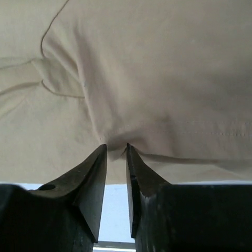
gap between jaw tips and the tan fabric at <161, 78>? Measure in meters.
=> I estimate 0.059 m.
